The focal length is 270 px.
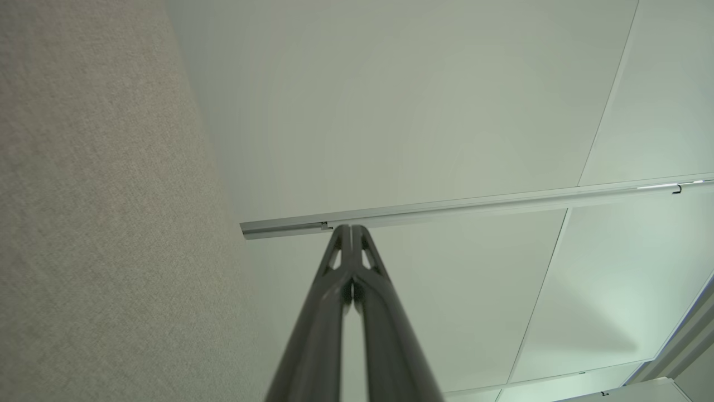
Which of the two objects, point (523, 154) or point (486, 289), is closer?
point (523, 154)

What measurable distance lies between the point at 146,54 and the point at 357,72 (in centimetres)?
44.6

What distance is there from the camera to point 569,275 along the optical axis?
1032mm

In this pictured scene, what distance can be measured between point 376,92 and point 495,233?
592mm

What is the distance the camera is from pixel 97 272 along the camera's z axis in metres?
0.168

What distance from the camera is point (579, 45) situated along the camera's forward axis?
62.6 centimetres

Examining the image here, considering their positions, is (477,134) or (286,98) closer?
(286,98)

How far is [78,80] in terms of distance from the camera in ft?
0.559

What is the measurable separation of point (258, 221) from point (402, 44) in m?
0.577

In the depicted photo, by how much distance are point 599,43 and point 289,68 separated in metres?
0.741

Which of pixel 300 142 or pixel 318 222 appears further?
pixel 318 222

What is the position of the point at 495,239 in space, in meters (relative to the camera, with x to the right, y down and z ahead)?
(0.463, 0.088, 0.902)

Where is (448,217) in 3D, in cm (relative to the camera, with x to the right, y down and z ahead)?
(28.1, 1.3, 83.7)

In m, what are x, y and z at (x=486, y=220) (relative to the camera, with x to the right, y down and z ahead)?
(0.413, 0.022, 0.862)

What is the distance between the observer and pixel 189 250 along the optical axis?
0.904ft

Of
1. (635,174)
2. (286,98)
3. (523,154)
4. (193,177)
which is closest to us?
(193,177)

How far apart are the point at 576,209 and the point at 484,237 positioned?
32.2cm

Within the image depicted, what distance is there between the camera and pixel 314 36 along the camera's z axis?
0.569 metres

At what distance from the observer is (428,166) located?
743mm

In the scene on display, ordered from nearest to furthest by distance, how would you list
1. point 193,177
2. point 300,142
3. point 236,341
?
point 193,177 → point 236,341 → point 300,142

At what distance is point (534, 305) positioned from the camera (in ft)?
3.443

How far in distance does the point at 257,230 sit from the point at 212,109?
1.121 feet

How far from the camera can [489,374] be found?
118.4 cm
